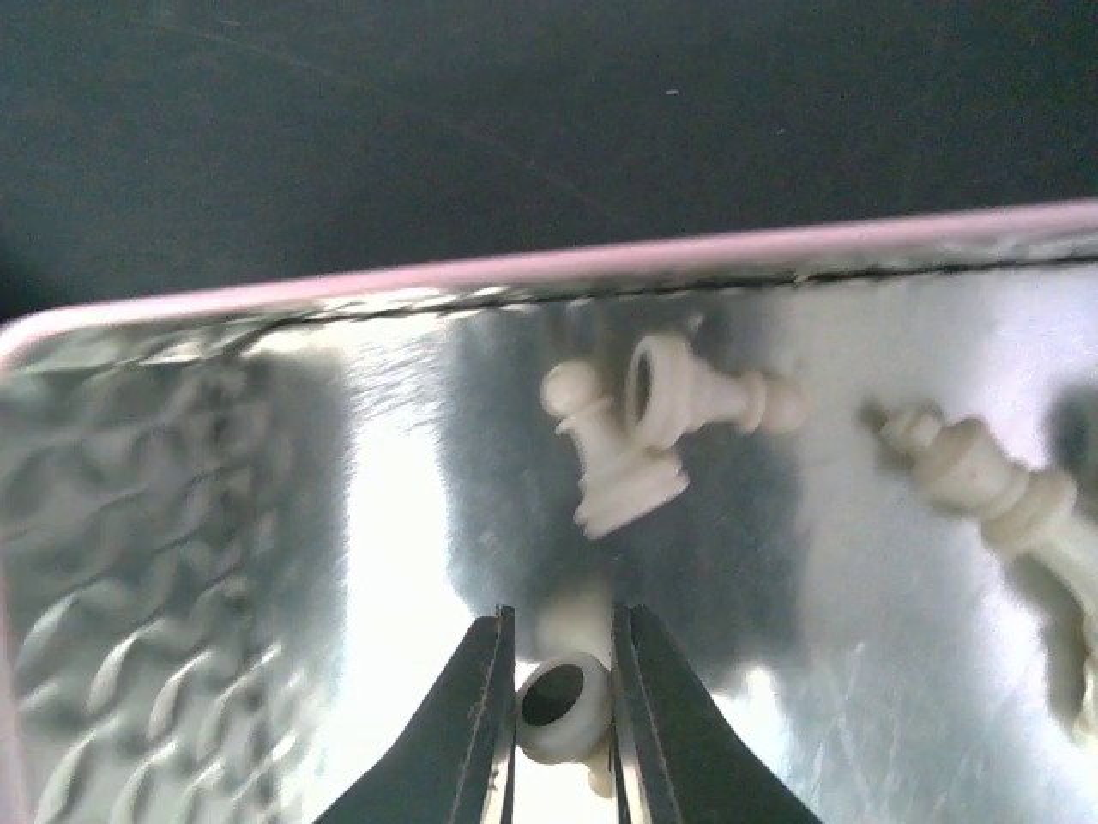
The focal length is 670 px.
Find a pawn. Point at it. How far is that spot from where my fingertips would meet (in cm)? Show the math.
Where the fingertips would meet: at (561, 647), depth: about 9.6 cm
Pawn: at (627, 481), depth: about 9.2 cm
Ahead = object depth - fingertip depth = 9.2 - 9.6 = -0.4 cm
Right of the fingertips: about 0.9 cm
Down from the fingertips: about -2.4 cm
Distance = sqrt(ahead^2 + right^2 + down^2) = sqrt((-0.4)^2 + 0.9^2 + (-2.4)^2) = 2.6 cm
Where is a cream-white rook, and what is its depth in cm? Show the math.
Location: (676, 393)
Opposite edges: (627, 391), (802, 391)
Span in pixels = 802 - 627 = 175 px
Real span: about 2.5 cm
Depth = focal length * real span / span in pixels = 670 * 2.5 / 175 = 9.6 cm
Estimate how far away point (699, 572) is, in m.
0.10
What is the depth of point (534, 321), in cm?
10.4
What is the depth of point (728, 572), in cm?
10.4
